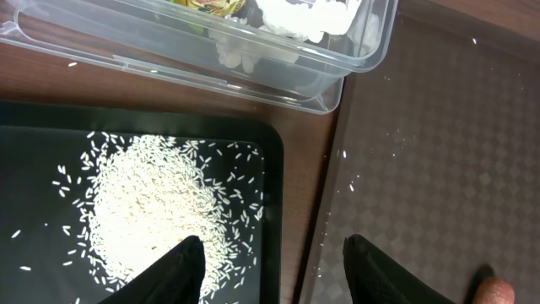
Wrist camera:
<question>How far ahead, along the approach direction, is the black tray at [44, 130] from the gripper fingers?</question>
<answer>Approximately 14.5 centimeters.</answer>
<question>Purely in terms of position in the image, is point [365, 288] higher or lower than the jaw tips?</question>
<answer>Lower.</answer>
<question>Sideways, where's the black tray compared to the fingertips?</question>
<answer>Left: 19.4 centimeters.</answer>
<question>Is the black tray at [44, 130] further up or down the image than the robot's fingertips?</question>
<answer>Up.</answer>
